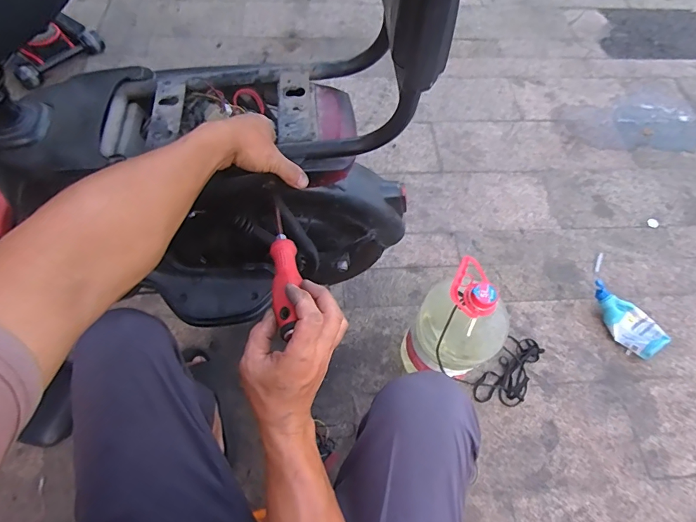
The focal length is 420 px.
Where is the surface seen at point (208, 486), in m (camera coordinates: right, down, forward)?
(-0.160, 0.259, 0.485)

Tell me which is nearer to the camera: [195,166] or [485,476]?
[195,166]

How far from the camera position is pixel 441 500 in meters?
0.406

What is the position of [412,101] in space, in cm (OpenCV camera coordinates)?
(6.9, -17.0, 45.1)

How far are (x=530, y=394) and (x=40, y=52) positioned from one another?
1588 mm

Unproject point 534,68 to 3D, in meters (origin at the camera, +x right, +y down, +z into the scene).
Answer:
(0.626, -0.649, 1.422)

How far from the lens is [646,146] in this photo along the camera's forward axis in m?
1.269

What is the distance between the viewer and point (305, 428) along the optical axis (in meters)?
0.394

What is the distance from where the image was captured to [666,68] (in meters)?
1.419

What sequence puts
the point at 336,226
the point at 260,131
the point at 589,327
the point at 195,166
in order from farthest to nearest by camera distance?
1. the point at 589,327
2. the point at 336,226
3. the point at 260,131
4. the point at 195,166

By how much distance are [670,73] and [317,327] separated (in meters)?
1.651

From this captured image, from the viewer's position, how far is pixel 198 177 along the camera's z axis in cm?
38.5

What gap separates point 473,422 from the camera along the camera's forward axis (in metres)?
0.445

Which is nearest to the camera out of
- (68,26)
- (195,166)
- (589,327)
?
(195,166)

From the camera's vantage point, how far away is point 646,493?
836mm

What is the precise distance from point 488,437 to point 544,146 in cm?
85.2

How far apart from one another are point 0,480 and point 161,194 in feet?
2.632

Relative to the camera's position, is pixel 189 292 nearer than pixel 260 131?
No

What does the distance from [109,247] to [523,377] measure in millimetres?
871

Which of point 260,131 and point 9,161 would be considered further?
point 9,161

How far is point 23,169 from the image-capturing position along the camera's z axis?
0.540 metres

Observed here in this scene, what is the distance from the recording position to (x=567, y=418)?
896 millimetres

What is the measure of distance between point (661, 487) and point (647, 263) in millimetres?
520
